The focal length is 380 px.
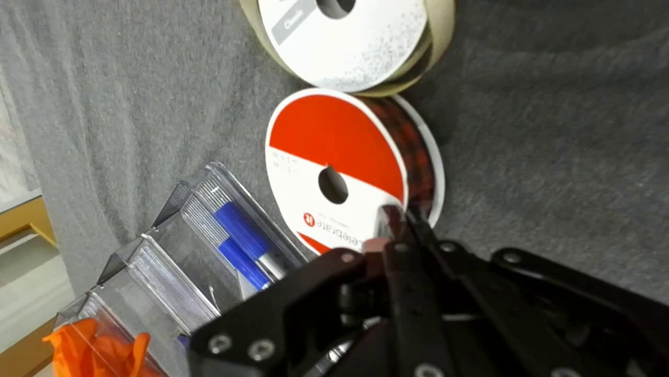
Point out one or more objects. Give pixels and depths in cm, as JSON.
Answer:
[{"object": "red-and-white spool", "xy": [360, 163], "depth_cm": 18.1}, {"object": "table cover", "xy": [130, 104], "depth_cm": 30.9}, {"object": "tray", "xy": [172, 283], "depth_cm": 31.9}]

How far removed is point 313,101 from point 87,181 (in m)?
0.35

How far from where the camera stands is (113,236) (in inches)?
17.59

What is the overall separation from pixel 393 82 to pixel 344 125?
0.097 ft

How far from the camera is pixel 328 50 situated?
172 millimetres

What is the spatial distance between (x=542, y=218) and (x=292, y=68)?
141 mm

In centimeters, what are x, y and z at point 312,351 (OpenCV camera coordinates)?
(-0.6, 4.5, 10.8)

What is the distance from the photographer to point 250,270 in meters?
0.28

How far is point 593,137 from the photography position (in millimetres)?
159

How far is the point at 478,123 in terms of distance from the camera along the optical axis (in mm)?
180

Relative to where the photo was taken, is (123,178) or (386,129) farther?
(123,178)

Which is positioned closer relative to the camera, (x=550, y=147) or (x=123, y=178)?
(x=550, y=147)

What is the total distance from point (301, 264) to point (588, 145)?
0.626 feet

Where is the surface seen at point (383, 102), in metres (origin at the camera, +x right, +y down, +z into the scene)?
(0.023, -0.041, 0.181)

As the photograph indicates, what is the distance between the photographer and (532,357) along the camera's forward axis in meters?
0.07

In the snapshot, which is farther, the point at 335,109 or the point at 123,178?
the point at 123,178

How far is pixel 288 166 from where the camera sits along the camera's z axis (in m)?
0.21

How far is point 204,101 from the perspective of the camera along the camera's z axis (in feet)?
0.87
